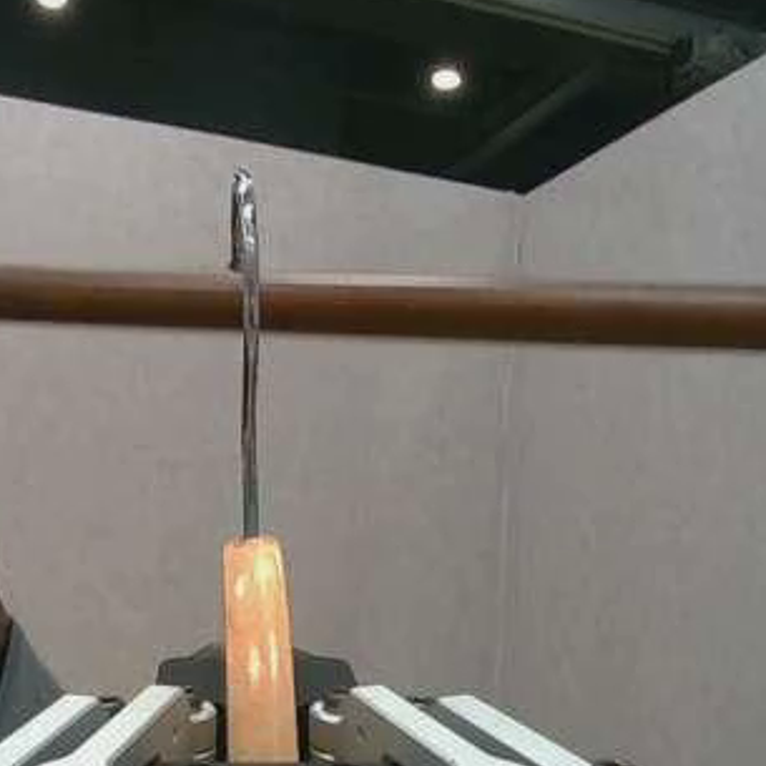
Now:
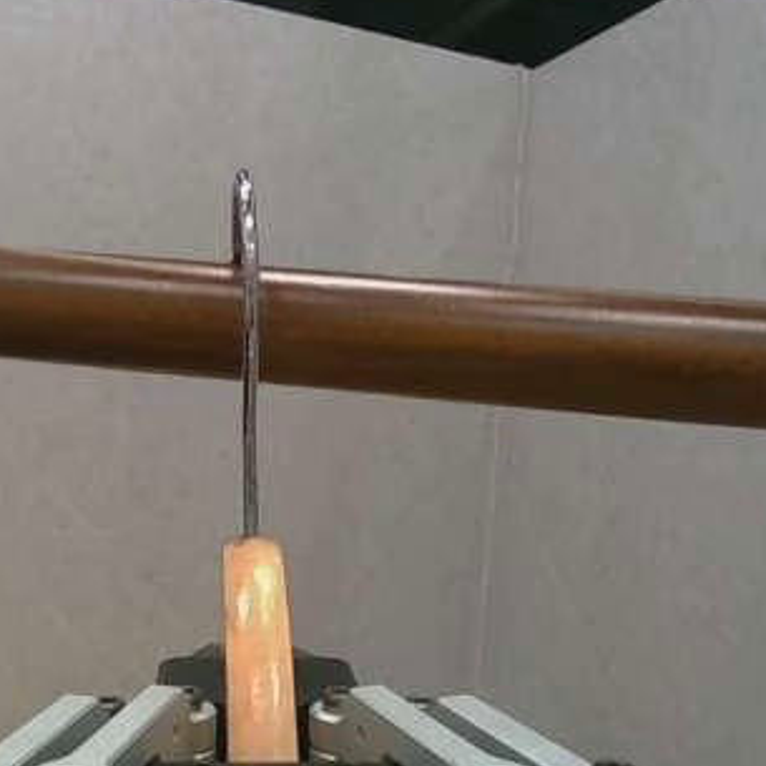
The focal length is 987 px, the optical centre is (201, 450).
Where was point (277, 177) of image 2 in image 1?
hidden
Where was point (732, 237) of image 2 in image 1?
hidden
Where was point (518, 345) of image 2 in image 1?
[336, 295]
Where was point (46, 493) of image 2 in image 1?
[87, 579]
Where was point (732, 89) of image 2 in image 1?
[691, 206]
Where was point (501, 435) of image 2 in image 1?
[509, 525]
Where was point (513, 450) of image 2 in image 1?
[521, 538]
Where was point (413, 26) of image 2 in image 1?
[428, 163]
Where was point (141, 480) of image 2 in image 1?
[174, 567]
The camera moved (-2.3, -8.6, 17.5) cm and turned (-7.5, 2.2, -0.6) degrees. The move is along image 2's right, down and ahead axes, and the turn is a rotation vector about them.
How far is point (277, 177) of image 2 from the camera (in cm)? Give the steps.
In image 1: hidden, so can't triangulate
Depth by eye: about 197.6 cm
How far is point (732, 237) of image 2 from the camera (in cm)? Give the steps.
In image 1: hidden, so can't triangulate
Depth by eye: about 153.7 cm
